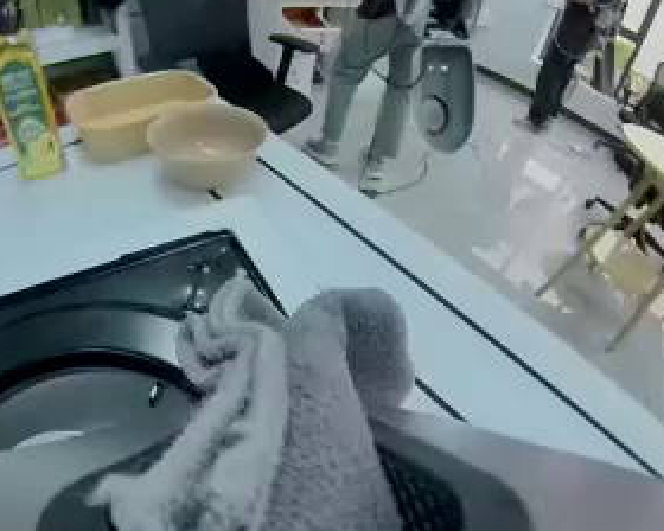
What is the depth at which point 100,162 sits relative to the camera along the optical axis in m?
0.336

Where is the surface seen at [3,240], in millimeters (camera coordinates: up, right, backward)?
(14, -292, -246)

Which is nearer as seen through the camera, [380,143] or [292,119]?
[292,119]

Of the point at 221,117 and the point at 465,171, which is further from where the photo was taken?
the point at 465,171

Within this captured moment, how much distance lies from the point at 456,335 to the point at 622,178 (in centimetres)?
346.9

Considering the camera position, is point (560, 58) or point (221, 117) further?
point (560, 58)

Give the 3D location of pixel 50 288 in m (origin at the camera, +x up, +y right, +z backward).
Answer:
(-0.015, -0.136, -0.146)

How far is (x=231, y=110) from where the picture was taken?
359 mm

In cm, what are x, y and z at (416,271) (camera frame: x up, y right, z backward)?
(-0.6, 7.5, -32.1)

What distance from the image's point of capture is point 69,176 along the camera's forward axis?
31.3 cm

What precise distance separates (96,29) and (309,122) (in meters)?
1.322

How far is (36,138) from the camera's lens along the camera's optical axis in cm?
27.2

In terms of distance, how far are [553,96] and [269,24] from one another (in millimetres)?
2426

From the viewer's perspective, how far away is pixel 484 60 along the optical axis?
3.682 meters

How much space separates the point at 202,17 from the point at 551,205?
2.202 meters

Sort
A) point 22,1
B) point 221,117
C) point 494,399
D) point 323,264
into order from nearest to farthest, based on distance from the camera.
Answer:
point 494,399 → point 323,264 → point 221,117 → point 22,1

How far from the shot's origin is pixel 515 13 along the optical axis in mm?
3208

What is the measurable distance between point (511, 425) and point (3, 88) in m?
0.497

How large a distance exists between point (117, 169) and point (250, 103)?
1050 mm

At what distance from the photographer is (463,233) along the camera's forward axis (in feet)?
5.709

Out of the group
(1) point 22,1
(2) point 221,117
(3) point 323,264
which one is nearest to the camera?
(3) point 323,264

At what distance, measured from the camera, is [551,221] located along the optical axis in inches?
77.64

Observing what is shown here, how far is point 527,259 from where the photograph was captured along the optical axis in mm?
1713
